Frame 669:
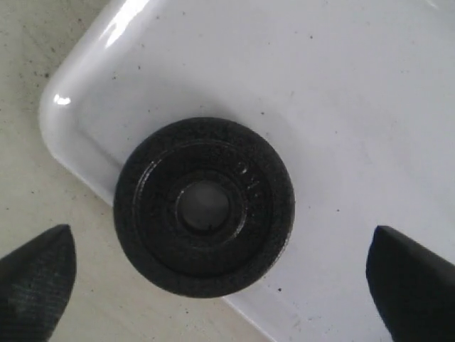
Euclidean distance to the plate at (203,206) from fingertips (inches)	3
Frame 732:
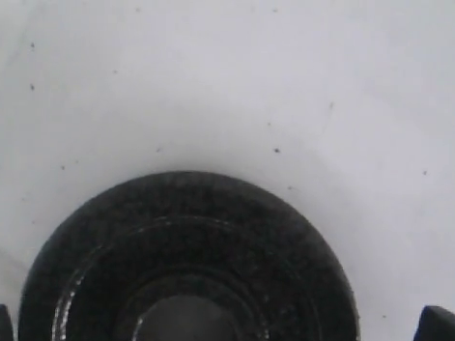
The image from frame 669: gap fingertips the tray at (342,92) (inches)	4
